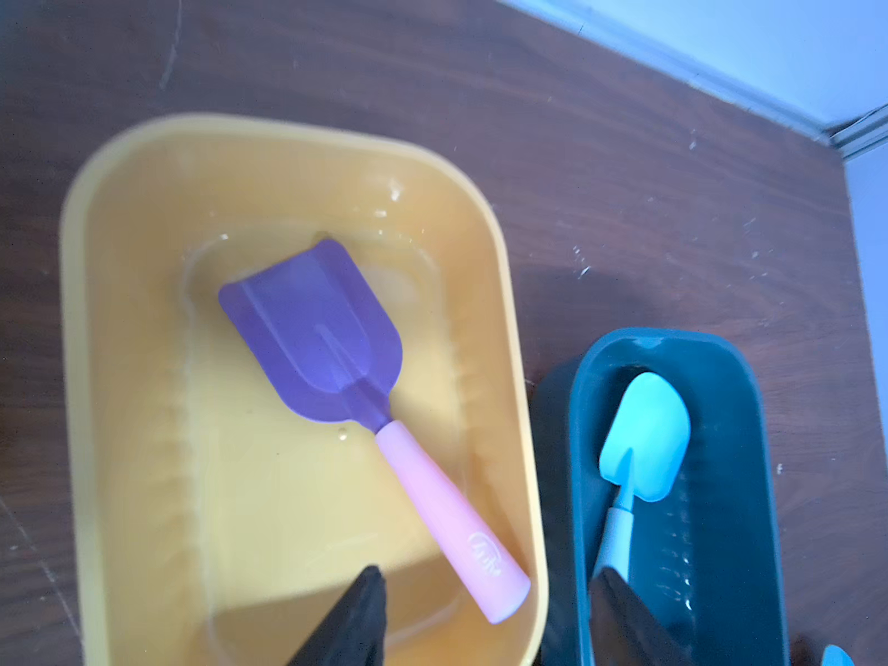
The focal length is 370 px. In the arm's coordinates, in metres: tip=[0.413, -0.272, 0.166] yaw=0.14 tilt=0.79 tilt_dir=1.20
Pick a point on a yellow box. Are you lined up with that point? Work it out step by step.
Yellow box: pixel (70, 346)
Spot straight below the gripper: (379, 486)
Offset right in the image ≈ -0.113 m
Offset up in the image ≈ 0.055 m
Image right, in the arm's axes = (cos(yaw), sin(yaw)) = (cos(0.14), sin(0.14)) = (0.990, 0.140)
Image up, in the arm's axes = (-sin(yaw), cos(yaw)) = (-0.140, 0.990)
Move = offset right × image right + offset up × image up = -0.113 × (0.990, 0.140) + 0.055 × (-0.140, 0.990) = (-0.120, 0.039) m
New position = tip + move = (0.413, -0.272) + (-0.120, 0.039) = (0.293, -0.233) m
Length of the move = √((-0.120)² + 0.039²) = 0.126 m
Lined up (within 0.02 m)? 0.126 ≥ 0.02, so no
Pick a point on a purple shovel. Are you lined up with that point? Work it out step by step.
Purple shovel: pixel (321, 340)
Spot straight below the gripper: (379, 486)
Offset right in the image ≈ -0.037 m
Offset up in the image ≈ 0.071 m
Image right, in the arm's axes = (cos(yaw), sin(yaw)) = (cos(0.14), sin(0.14)) = (0.990, 0.140)
Image up, in the arm's axes = (-sin(yaw), cos(yaw)) = (-0.140, 0.990)
Move = offset right × image right + offset up × image up = -0.037 × (0.990, 0.140) + 0.071 × (-0.140, 0.990) = (-0.047, 0.065) m
New position = tip + move = (0.413, -0.272) + (-0.047, 0.065) = (0.366, -0.207) m
Length of the move = √((-0.047)² + 0.065²) = 0.080 m
Lined up (within 0.02 m)? 0.080 ≥ 0.02, so no
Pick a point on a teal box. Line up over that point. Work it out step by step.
Teal box: pixel (760, 432)
Spot straight below the gripper: (379, 486)
Offset right in the image ≈ 0.245 m
Offset up in the image ≈ 0.027 m
Image right, in the arm's axes = (cos(yaw), sin(yaw)) = (cos(0.14), sin(0.14)) = (0.990, 0.140)
Image up, in the arm's axes = (-sin(yaw), cos(yaw)) = (-0.140, 0.990)
Move = offset right × image right + offset up × image up = 0.245 × (0.990, 0.140) + 0.027 × (-0.140, 0.990) = (0.239, 0.061) m
New position = tip + move = (0.413, -0.272) + (0.239, 0.061) = (0.652, -0.211) m
Length of the move = √(0.239² + 0.061²) = 0.247 m
Lined up to begin with (within 0.02 m)? 0.247 ≥ 0.02, so no
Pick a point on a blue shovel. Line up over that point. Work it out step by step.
Blue shovel: pixel (650, 439)
Spot straight below the gripper: (379, 486)
Offset right in the image ≈ 0.195 m
Offset up in the image ≈ 0.022 m
Image right, in the arm's axes = (cos(yaw), sin(yaw)) = (cos(0.14), sin(0.14)) = (0.990, 0.140)
Image up, in the arm's axes = (-sin(yaw), cos(yaw)) = (-0.140, 0.990)
Move = offset right × image right + offset up × image up = 0.195 × (0.990, 0.140) + 0.022 × (-0.140, 0.990) = (0.190, 0.049) m
New position = tip + move = (0.413, -0.272) + (0.190, 0.049) = (0.603, -0.223) m
Length of the move = √(0.190² + 0.049²) = 0.196 m
Lined up to begin with (within 0.02 m)? 0.196 ≥ 0.02, so no
